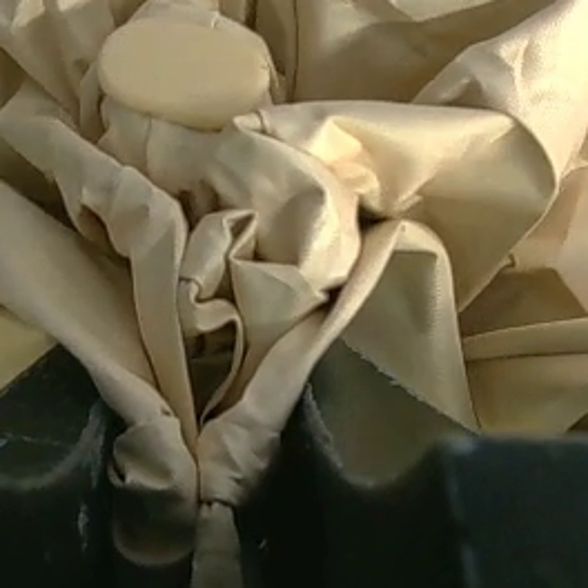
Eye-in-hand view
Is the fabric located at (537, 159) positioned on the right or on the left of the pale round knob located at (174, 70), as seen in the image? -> right
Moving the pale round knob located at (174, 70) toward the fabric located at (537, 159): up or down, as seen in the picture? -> down
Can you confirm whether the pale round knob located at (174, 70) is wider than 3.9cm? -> no
